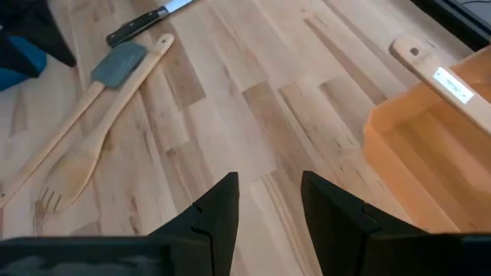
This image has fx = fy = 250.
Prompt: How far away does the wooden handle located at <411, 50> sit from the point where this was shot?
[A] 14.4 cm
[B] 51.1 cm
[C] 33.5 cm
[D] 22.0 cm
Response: [D]

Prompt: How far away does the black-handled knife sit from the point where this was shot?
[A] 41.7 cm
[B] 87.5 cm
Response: [A]

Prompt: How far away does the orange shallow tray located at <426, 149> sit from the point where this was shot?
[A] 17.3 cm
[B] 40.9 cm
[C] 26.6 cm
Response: [C]

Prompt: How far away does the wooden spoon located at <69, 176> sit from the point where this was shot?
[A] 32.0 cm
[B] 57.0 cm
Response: [A]

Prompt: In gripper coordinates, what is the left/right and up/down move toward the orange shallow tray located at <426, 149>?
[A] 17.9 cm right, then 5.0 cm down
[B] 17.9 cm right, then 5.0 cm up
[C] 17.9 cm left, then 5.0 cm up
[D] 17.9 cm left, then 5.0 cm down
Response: [A]

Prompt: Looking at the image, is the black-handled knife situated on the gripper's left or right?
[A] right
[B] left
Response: [B]

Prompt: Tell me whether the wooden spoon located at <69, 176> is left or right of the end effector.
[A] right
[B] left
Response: [B]

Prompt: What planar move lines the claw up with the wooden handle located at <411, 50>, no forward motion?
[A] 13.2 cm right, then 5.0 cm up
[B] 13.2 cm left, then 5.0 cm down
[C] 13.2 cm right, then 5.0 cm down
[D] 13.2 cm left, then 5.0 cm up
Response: [A]

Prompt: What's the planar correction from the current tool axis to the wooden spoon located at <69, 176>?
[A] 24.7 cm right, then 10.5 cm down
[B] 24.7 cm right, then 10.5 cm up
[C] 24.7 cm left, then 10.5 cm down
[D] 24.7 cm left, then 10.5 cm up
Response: [C]

